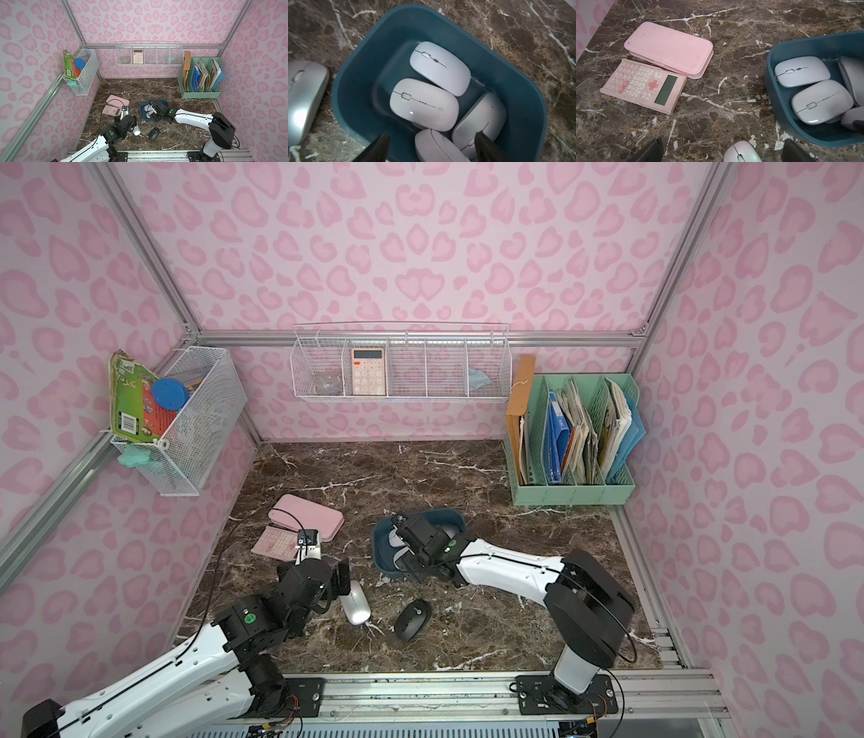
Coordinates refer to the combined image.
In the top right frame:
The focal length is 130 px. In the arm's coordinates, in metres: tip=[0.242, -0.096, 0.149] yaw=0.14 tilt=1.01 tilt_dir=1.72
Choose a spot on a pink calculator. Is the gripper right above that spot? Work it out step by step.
Pink calculator: at (644, 84)
Where the gripper would land: (722, 150)
Gap right in the picture ≈ -0.157 m
Gap up in the picture ≈ 0.109 m
Picture right, in the arm's axes = (cos(yaw), sin(yaw)) = (cos(0.14), sin(0.14)) = (0.990, 0.140)
Picture up, in the arm's axes = (-sin(yaw), cos(yaw)) = (-0.140, 0.990)
Move = gap right × picture right + gap up × picture up = -0.157 × (0.990, 0.140) + 0.109 × (-0.140, 0.990) = (-0.171, 0.086) m
New position = tip + move = (0.242, -0.096) + (-0.171, 0.086) = (0.071, -0.010) m
Distance to move = √((-0.171)² + 0.086²) = 0.191 m
Lined up (within 0.02 m)? 0.191 ≥ 0.02, so no
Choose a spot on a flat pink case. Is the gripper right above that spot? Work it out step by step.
Flat pink case: at (670, 49)
Where the gripper would land: (722, 150)
Gap right in the picture ≈ -0.116 m
Gap up in the picture ≈ 0.183 m
Picture right, in the arm's axes = (cos(yaw), sin(yaw)) = (cos(0.14), sin(0.14)) = (0.990, 0.140)
Picture up, in the arm's axes = (-sin(yaw), cos(yaw)) = (-0.140, 0.990)
Move = gap right × picture right + gap up × picture up = -0.116 × (0.990, 0.140) + 0.183 × (-0.140, 0.990) = (-0.140, 0.165) m
New position = tip + move = (0.242, -0.096) + (-0.140, 0.165) = (0.102, 0.069) m
Distance to move = √((-0.140)² + 0.165²) = 0.216 m
Lined up (within 0.02 m)? 0.216 ≥ 0.02, so no
